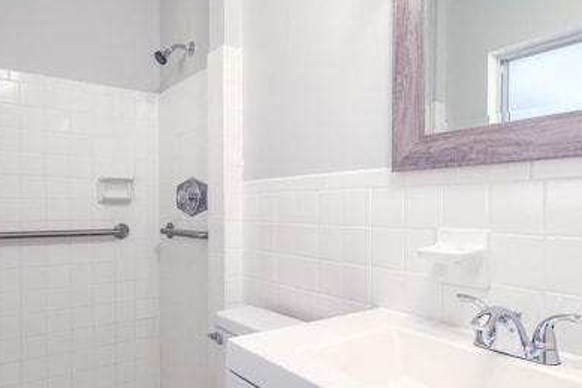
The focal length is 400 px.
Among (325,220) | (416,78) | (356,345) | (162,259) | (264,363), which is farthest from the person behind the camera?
(162,259)

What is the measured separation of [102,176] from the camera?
1.97 metres

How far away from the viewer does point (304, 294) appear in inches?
50.6

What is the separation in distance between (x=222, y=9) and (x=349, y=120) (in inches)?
31.2

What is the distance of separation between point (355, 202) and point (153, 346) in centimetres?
157

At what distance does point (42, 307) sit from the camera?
5.85 feet

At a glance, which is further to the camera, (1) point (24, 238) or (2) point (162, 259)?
(2) point (162, 259)

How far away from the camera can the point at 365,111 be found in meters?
1.13

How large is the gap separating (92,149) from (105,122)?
6.1 inches

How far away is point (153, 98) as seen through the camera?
2151mm

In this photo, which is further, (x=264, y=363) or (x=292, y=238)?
(x=292, y=238)

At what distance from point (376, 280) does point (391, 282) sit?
0.15ft

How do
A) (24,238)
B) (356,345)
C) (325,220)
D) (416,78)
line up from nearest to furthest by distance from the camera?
(356,345), (416,78), (325,220), (24,238)

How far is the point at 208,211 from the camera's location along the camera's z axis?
1649 mm

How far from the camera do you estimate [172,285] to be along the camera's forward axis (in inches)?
78.6

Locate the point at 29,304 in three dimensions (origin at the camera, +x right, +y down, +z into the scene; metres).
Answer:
(-1.21, 0.51, 1.75)

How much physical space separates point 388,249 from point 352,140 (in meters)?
0.33

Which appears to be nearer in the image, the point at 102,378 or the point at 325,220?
the point at 325,220

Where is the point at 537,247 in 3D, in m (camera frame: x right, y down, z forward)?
(0.47, 0.11, 0.79)

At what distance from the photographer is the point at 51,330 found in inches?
70.8

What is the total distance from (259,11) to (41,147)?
3.89ft

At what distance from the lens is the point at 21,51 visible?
5.83 feet

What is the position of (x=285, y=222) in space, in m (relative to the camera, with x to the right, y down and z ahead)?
(-0.03, 0.10, 1.37)
